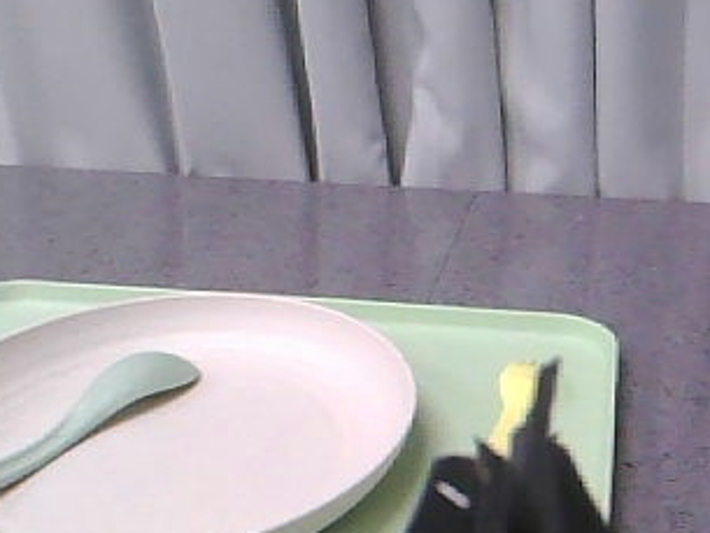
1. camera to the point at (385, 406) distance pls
approx. 54 cm
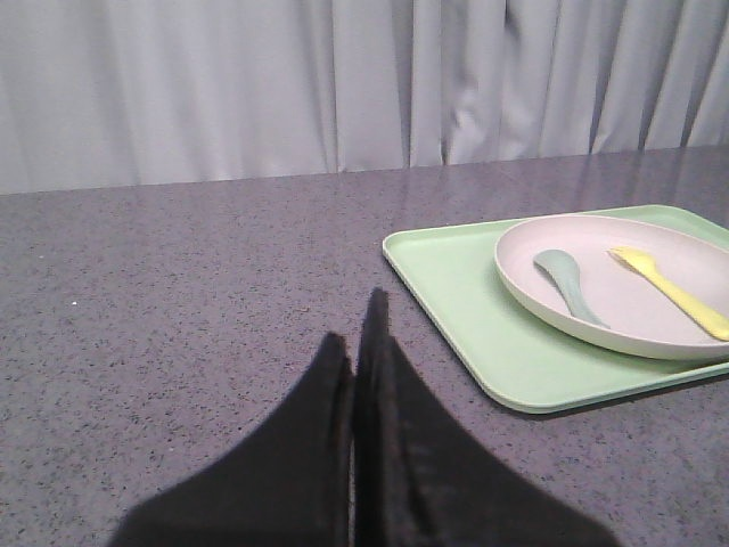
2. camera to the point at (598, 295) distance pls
approx. 49 cm
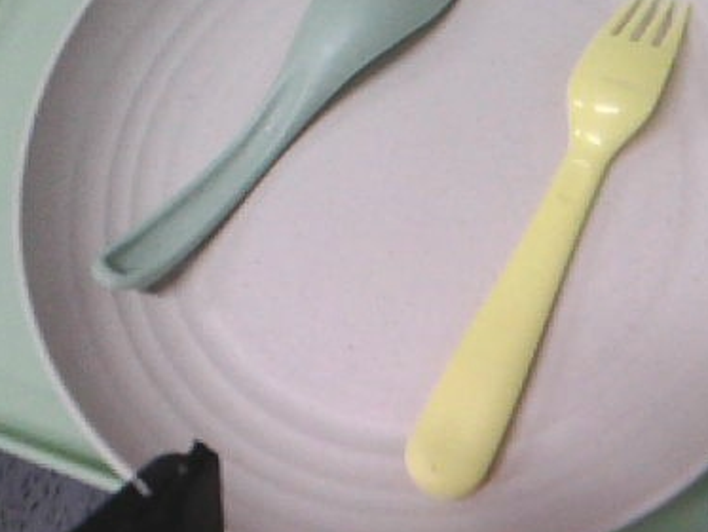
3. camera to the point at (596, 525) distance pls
approx. 21 cm
